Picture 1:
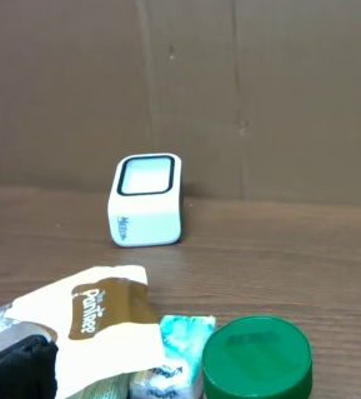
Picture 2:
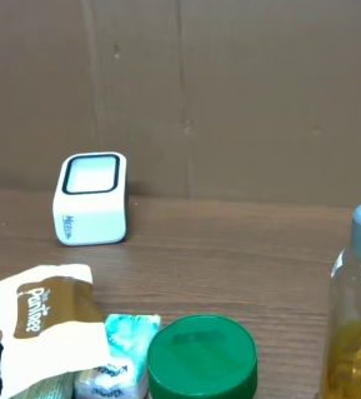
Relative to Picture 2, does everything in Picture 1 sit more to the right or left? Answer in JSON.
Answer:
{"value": "right"}
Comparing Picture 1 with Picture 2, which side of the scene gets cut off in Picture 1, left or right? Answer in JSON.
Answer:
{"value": "right"}
